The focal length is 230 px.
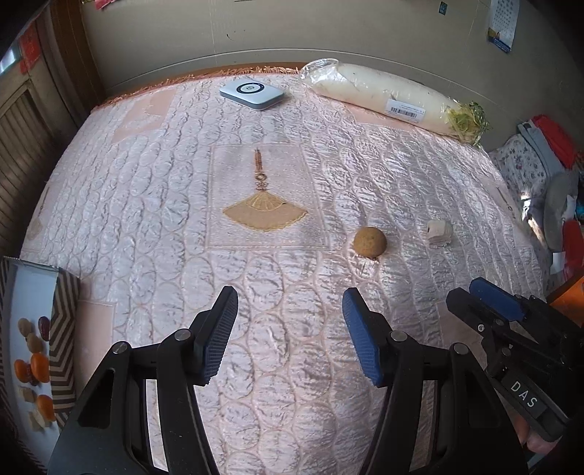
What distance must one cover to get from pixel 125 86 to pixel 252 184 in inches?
25.29

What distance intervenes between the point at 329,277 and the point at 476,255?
0.185 m

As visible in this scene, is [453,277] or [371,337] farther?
[453,277]

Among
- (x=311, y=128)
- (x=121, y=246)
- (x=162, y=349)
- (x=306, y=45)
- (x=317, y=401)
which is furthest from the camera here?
(x=306, y=45)

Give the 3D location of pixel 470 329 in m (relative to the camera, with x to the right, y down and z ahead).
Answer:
(0.181, 0.090, 0.157)

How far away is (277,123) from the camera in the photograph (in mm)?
265

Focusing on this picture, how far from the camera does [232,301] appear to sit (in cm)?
11.1

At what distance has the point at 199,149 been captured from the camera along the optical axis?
240 millimetres

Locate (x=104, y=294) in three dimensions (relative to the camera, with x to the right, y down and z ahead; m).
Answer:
(-0.176, 0.053, 0.156)

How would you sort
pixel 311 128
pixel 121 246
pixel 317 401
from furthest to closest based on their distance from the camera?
1. pixel 311 128
2. pixel 121 246
3. pixel 317 401

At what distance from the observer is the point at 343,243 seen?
7.63 inches

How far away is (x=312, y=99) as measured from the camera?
0.985 feet

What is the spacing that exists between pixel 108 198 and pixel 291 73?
0.376 metres

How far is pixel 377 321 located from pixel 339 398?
9.7 centimetres

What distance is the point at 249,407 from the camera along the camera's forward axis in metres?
0.130

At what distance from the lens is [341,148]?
250mm

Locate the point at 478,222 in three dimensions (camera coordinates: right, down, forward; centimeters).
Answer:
(24.6, -2.1, 21.4)

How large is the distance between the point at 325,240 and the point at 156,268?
0.151m

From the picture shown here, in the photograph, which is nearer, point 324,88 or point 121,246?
point 121,246

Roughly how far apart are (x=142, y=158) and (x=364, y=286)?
295 millimetres

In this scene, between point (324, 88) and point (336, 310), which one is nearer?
point (336, 310)

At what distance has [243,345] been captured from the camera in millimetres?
152

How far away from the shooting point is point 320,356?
5.95 inches
